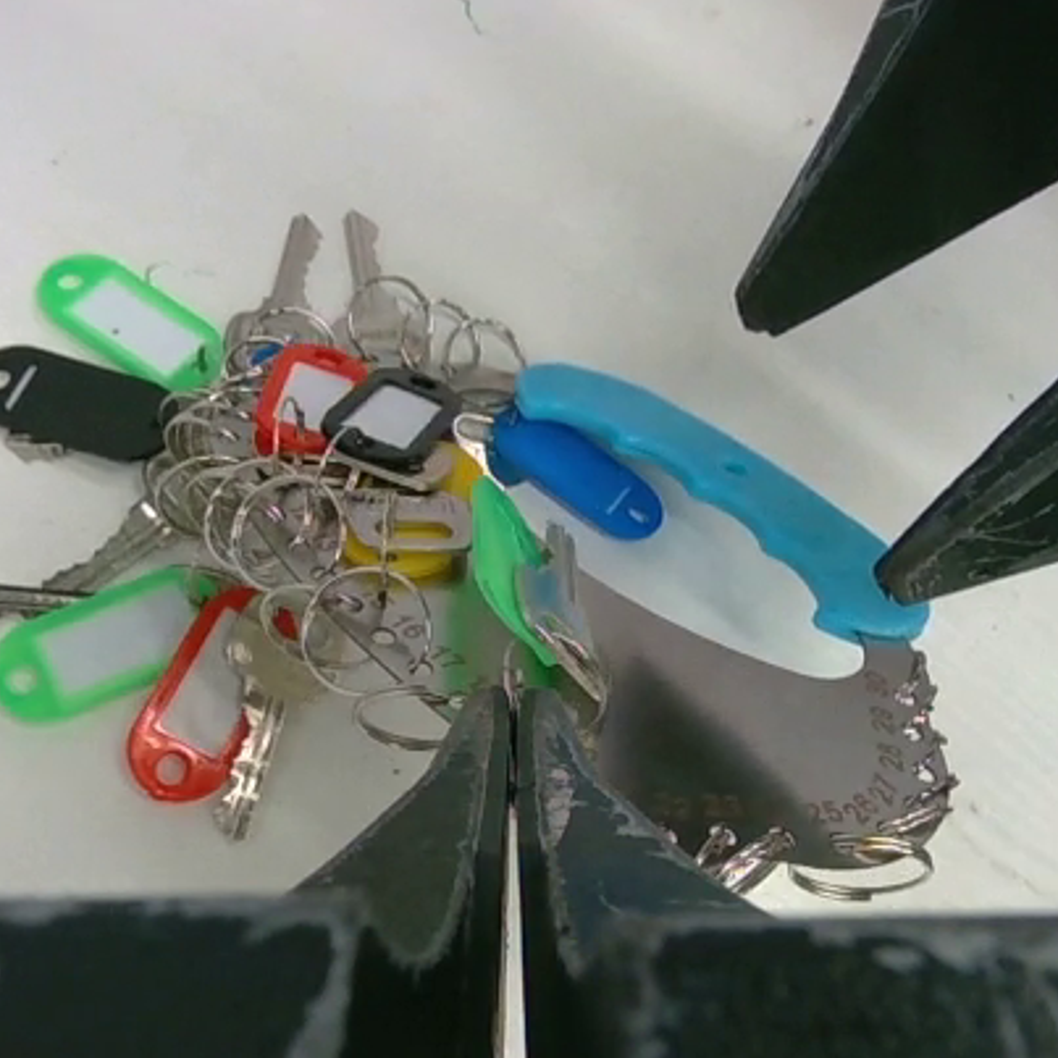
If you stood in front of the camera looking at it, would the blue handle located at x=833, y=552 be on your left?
yes
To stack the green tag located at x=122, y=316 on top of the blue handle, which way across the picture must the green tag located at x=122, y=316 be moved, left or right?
right
